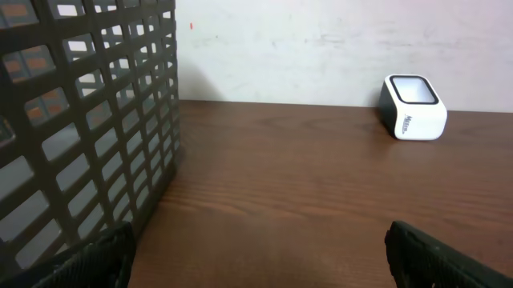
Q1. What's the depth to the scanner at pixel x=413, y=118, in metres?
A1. About 0.460 metres.

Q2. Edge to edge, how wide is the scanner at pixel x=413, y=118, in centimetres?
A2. My estimate is 12.3 centimetres.

